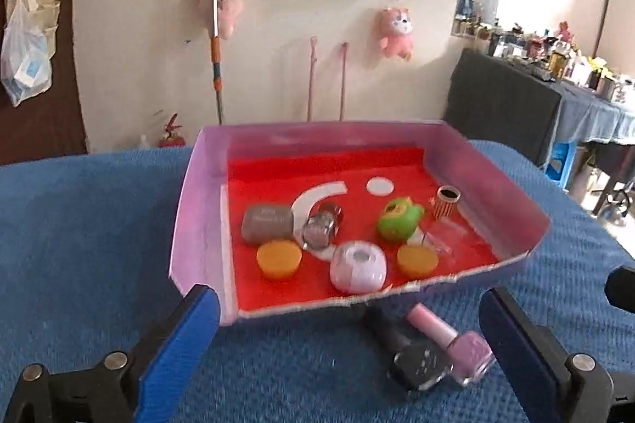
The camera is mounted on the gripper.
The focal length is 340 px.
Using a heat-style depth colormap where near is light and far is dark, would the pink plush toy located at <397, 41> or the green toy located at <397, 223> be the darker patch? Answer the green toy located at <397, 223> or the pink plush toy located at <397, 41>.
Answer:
the pink plush toy
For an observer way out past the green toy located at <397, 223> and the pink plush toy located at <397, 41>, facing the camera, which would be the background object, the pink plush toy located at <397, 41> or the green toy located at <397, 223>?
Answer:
the green toy
